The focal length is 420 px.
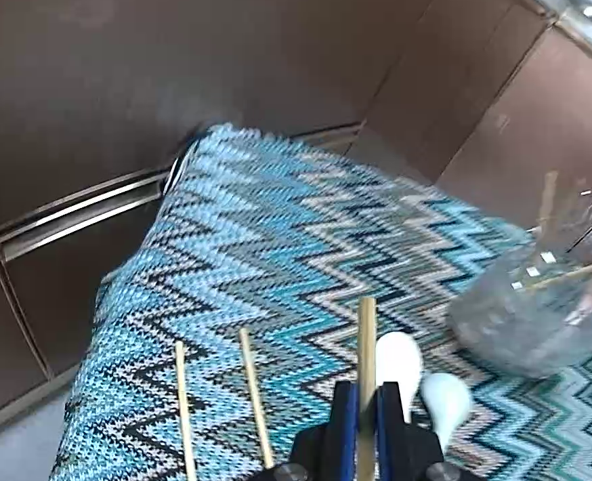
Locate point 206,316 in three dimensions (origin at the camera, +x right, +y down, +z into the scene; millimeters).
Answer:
(-69, 55, 306)

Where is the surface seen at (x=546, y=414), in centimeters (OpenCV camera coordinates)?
(24.4, 17.1, 33.2)

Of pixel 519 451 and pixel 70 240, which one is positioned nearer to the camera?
pixel 519 451

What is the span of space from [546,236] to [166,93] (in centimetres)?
36.3

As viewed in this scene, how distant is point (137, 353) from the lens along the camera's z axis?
0.267 metres

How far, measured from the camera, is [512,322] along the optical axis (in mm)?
310

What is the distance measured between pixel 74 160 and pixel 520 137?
107.7cm

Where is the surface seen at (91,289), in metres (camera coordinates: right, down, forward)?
(-0.266, 0.055, 0.489)

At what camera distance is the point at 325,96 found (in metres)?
0.554

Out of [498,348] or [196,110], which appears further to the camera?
[196,110]

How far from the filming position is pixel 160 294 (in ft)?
1.000

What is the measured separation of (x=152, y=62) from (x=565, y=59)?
100.5 centimetres

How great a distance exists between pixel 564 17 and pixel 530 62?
0.166 m

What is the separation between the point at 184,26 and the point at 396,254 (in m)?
0.302

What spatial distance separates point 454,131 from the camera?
1.024 m

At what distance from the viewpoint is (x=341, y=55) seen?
0.501m

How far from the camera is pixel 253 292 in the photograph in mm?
334

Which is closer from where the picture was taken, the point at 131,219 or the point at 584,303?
the point at 584,303

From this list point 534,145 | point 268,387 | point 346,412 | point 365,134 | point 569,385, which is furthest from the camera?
point 534,145

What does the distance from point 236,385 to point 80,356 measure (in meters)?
0.429

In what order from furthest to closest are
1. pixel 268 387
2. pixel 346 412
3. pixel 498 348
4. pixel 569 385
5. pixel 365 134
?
pixel 365 134 > pixel 569 385 > pixel 498 348 > pixel 268 387 > pixel 346 412

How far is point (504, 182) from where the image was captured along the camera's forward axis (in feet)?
3.588

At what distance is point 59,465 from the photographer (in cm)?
20.2
